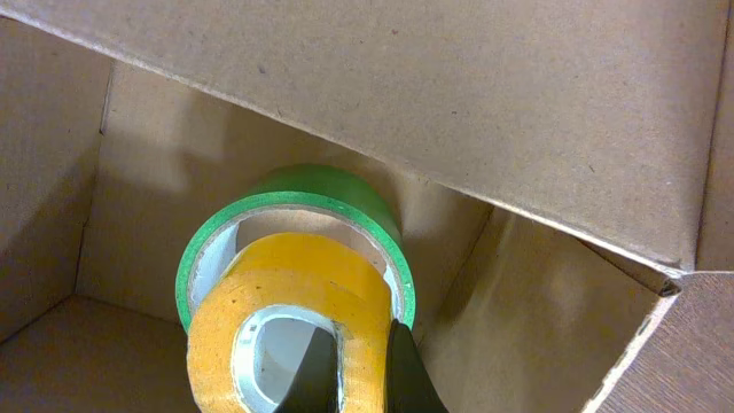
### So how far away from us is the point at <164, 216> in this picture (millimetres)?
The camera is 181 mm from the point at <164, 216>.

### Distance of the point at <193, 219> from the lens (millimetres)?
I'd estimate 182 mm.

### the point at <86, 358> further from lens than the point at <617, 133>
yes

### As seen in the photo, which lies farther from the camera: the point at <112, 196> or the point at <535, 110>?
The point at <112, 196>, I'd say.

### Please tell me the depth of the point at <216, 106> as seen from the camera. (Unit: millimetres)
Roughly 167 mm from the viewpoint.

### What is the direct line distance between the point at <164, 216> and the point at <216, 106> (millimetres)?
The distance is about 61 mm.

